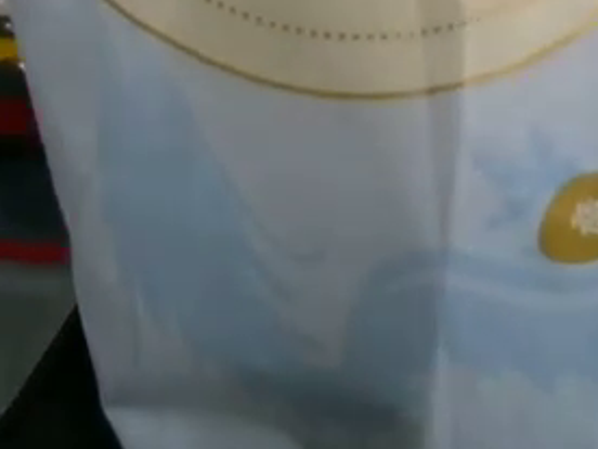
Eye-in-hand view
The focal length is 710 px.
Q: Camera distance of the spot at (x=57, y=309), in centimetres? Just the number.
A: 118.4
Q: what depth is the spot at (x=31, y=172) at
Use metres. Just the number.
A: 1.102
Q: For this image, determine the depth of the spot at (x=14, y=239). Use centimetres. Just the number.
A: 109.2
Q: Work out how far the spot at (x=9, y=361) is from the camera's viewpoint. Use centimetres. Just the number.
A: 115.2
